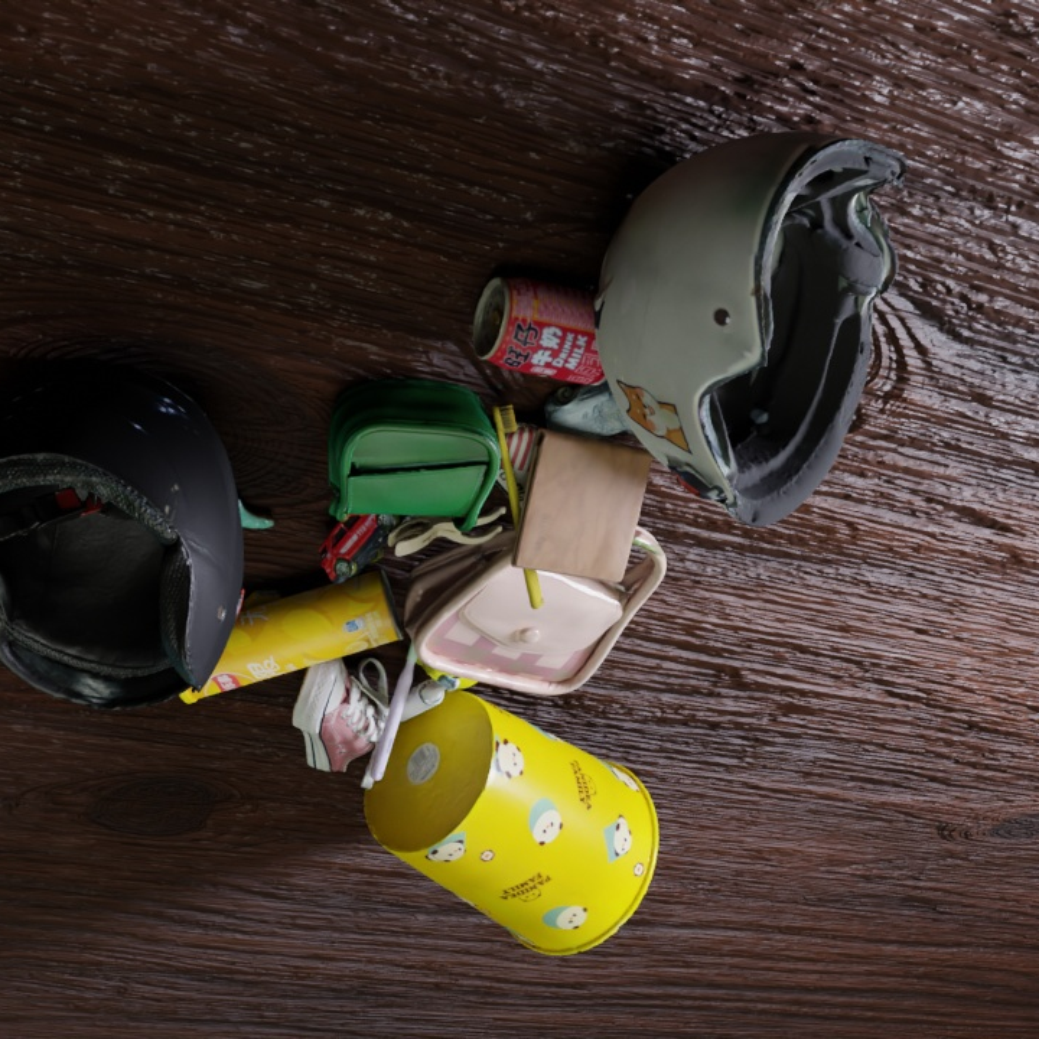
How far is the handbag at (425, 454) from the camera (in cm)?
104.7
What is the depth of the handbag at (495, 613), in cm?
118.9
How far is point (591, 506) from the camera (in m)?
1.06
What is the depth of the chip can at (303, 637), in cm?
122.8
